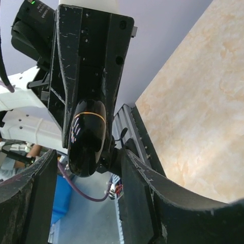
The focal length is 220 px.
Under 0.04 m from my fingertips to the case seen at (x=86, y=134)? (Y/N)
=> Y.
